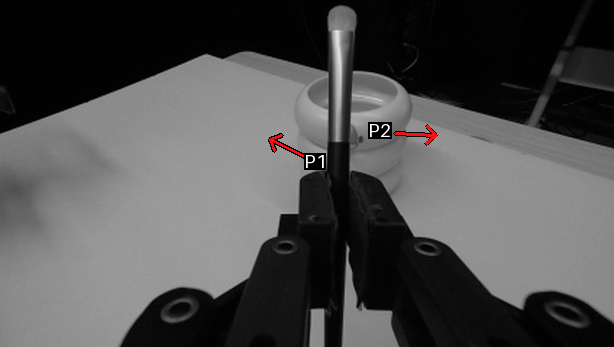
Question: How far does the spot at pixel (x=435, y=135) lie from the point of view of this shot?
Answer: 38 cm.

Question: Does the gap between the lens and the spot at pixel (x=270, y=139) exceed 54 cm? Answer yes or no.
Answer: No.

